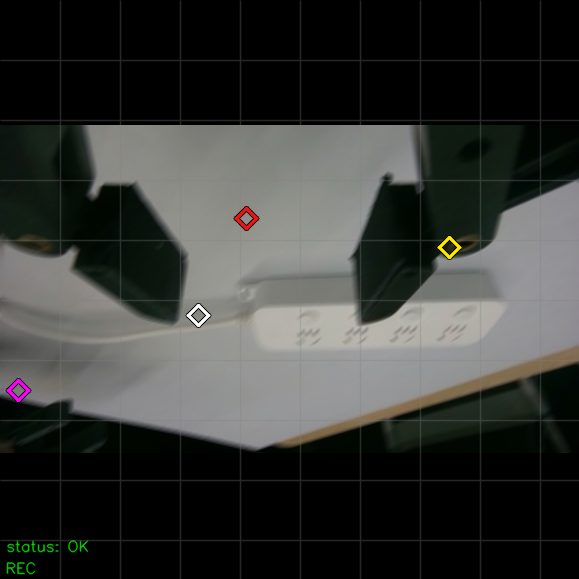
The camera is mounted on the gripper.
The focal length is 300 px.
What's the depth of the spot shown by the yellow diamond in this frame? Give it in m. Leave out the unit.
0.073

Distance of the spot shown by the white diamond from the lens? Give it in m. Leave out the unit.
0.291

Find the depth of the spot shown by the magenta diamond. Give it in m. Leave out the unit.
0.423

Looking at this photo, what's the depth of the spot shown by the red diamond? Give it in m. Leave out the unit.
0.207

